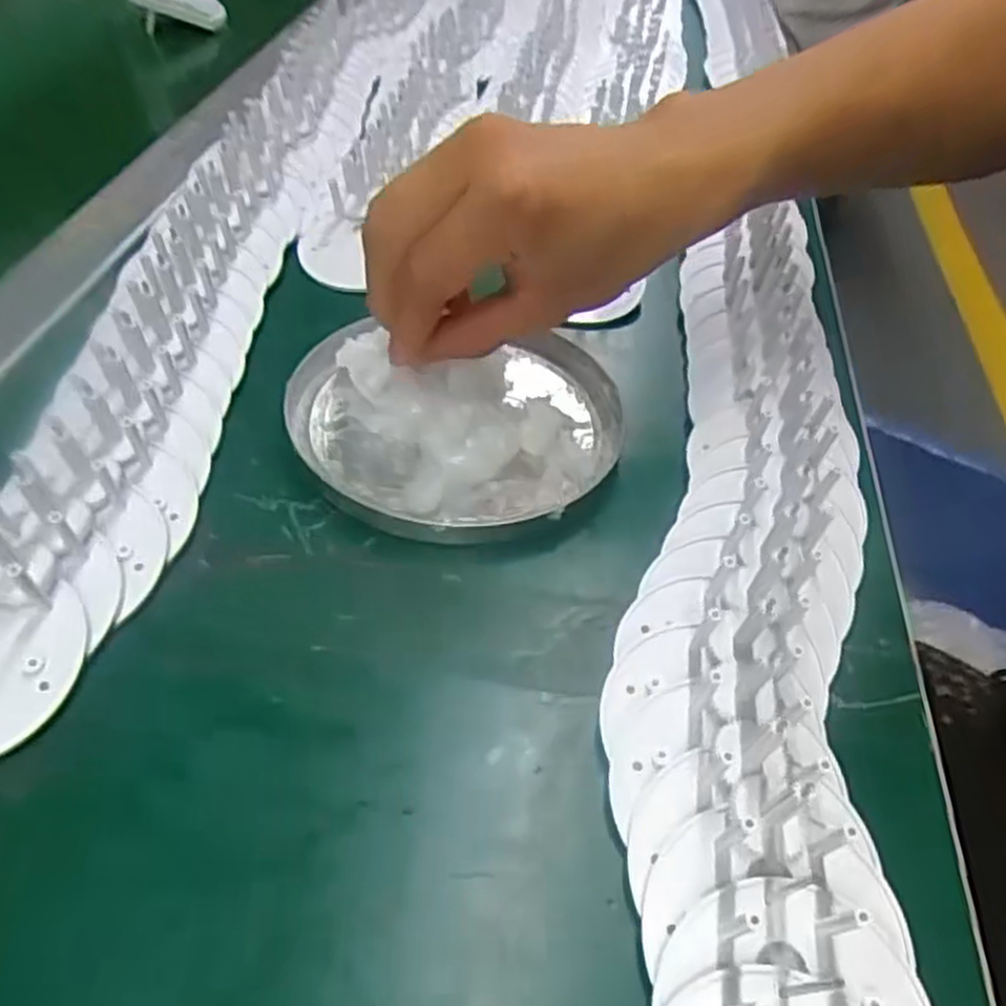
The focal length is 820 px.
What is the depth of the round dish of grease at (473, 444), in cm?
32.4
